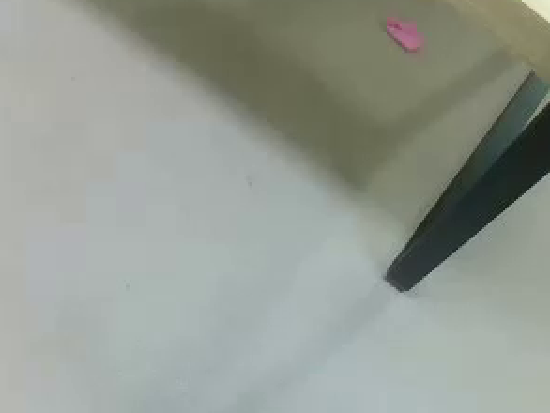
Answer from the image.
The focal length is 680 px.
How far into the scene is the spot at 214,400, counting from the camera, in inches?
9.8

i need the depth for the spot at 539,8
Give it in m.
0.119

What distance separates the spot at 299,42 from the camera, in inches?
11.8

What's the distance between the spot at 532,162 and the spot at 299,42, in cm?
17.3

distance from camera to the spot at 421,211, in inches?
11.0

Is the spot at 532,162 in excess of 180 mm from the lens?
no

